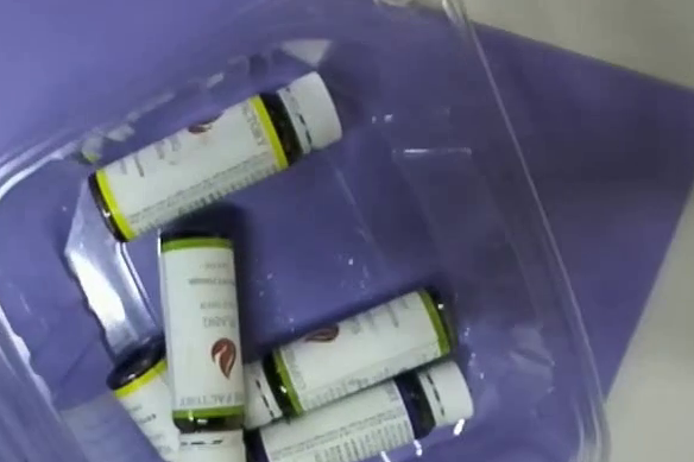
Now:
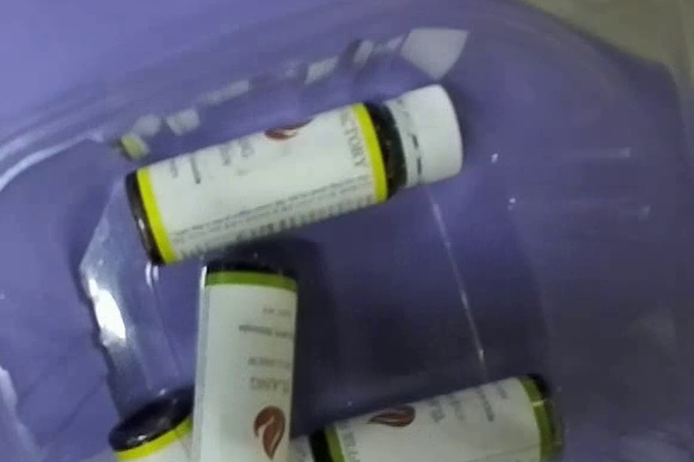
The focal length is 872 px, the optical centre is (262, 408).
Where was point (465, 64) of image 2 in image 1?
[334, 51]
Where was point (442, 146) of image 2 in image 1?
[323, 120]
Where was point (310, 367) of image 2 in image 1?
[253, 304]
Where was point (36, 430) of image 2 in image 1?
[48, 378]
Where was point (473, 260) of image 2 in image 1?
[370, 203]
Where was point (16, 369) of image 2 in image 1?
[27, 335]
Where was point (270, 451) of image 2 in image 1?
[226, 372]
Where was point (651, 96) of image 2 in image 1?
[489, 54]
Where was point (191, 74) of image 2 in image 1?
[127, 91]
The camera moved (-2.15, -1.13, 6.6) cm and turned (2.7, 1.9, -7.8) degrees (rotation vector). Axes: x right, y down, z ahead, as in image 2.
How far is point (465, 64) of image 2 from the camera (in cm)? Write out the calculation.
In image 1: (334, 51)
Lens distortion: small
With the camera's turn undone = (334, 51) rotated by (-2.7, -1.9, 7.8) degrees = (348, 110)
Disparity in x = 348 - 465 = -117 px
Pixels from centre = 348 - 262 = 86 px
Depth = (focal length * move right - pixels from centre * move ahead) / disparity = (872 * (-2.15) - 86 * 6.6) / (-117) = (-1874.8 - 567.6) / (-117) = -2442.4 / (-117) = 20.9 cm
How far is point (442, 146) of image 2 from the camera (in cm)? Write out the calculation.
In image 1: (323, 120)
Lens distortion: small
With the camera's turn undone = (323, 120) rotated by (-2.7, -1.9, 7.8) degrees = (329, 174)
Disparity in x = 329 - 442 = -113 px
Pixels from centre = 329 - 262 = 67 px
Depth = (focal length * move right - pixels from centre * move ahead) / disparity = (872 * (-2.15) - 67 * 6.6) / (-113) = (-1874.8 - 442.2) / (-113) = -2317 / (-113) = 20.5 cm
